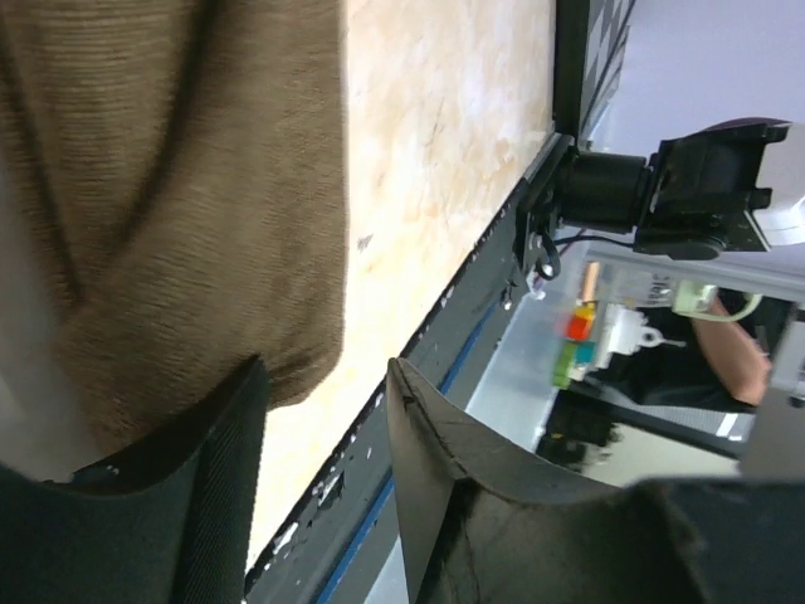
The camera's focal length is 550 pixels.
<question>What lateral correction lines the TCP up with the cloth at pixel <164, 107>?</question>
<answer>Left 1.1 in</answer>
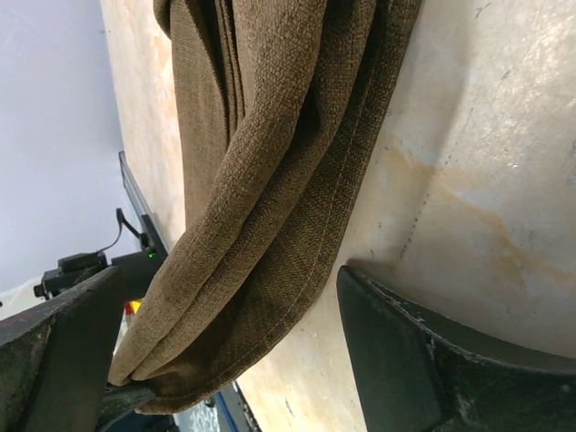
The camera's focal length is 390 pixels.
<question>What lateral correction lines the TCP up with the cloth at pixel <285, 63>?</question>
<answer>Right 0.6 in</answer>
